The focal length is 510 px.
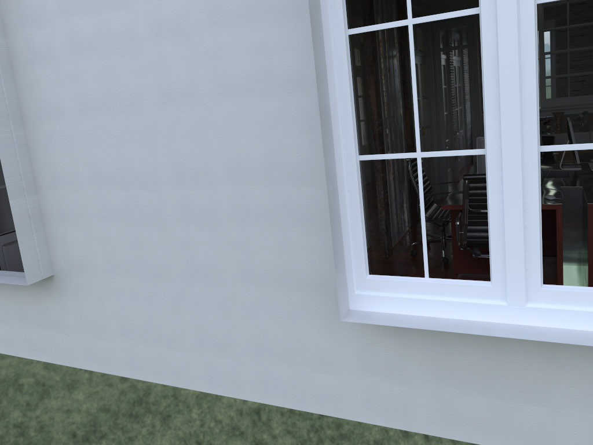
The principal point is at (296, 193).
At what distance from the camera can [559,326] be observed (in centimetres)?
205

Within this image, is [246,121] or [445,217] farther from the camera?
[445,217]

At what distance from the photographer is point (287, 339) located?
9.22ft

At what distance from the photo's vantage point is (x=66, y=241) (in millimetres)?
3429

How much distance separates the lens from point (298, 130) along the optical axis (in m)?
2.52

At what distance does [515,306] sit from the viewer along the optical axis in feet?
6.92

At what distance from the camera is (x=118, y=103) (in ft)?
9.78

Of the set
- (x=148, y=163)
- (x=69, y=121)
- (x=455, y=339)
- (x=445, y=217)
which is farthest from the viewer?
(x=445, y=217)

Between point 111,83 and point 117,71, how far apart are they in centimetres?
9

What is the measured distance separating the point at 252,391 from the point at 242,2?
215 cm

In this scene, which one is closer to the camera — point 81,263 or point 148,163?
point 148,163

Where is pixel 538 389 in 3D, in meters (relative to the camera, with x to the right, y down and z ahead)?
(1.08, 0.87, 2.28)

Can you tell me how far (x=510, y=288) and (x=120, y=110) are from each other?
2274 millimetres

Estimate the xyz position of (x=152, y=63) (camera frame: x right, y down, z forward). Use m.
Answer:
(-0.79, -0.72, 2.82)

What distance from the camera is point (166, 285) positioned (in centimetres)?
312

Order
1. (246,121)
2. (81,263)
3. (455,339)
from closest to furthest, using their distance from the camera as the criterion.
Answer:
1. (455,339)
2. (246,121)
3. (81,263)

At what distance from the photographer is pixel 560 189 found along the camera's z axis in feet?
14.1

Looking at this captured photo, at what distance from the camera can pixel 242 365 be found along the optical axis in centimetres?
299

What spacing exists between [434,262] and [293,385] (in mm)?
2552

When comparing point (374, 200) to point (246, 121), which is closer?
point (246, 121)

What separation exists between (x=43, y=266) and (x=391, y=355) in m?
2.40

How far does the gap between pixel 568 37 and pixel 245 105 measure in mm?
6079

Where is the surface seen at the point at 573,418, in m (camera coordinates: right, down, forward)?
(1.21, 0.98, 2.24)
